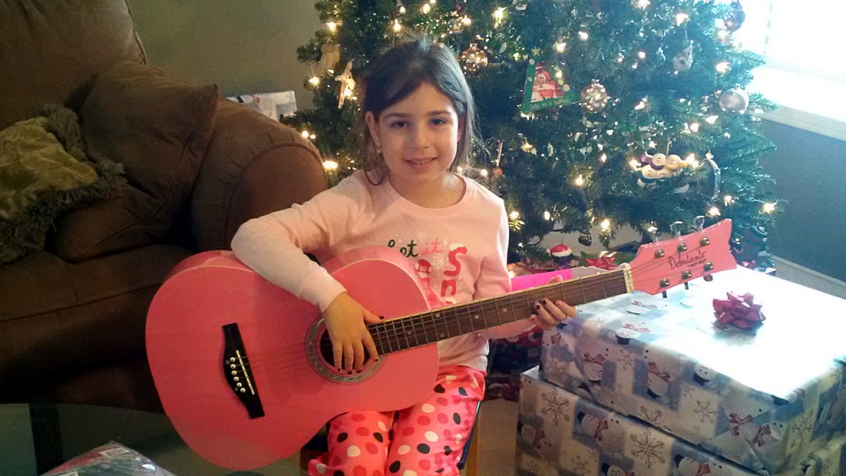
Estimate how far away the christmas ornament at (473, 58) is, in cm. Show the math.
Edges: (462, 67), (487, 55)
Actual size ≈ 7.2 cm
Apparent size = √((487 − 462)² + (67 − 55)²) = 28 px
Focal length ≈ 740 px
Depth = focal length × actual size ÷ apparent size = 740 × 7.2 ÷ 28 = 190.3 cm
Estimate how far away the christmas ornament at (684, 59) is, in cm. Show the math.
Edges: (686, 46), (685, 71)
Actual size ≈ 6.2 cm
Apparent size = √((686 − 685)² + (71 − 46)²) = 25 px
Depth = focal length × actual size ÷ apparent size = 740 × 6.2 ÷ 25 = 183.5 cm
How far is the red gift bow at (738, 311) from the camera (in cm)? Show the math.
Edges: (714, 314), (764, 314)
Actual size ≈ 9.6 cm
Apparent size = 764 − 714 = 50 px
Depth = focal length × actual size ÷ apparent size = 740 × 9.6 ÷ 50 = 142.1 cm
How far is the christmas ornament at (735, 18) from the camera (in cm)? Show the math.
Edges: (739, 0), (727, 31)
Actual size ≈ 8.8 cm
Apparent size = √((739 − 727)² + (31 − 0)²) = 33 px
Depth = focal length × actual size ÷ apparent size = 740 × 8.8 ÷ 33 = 197.3 cm
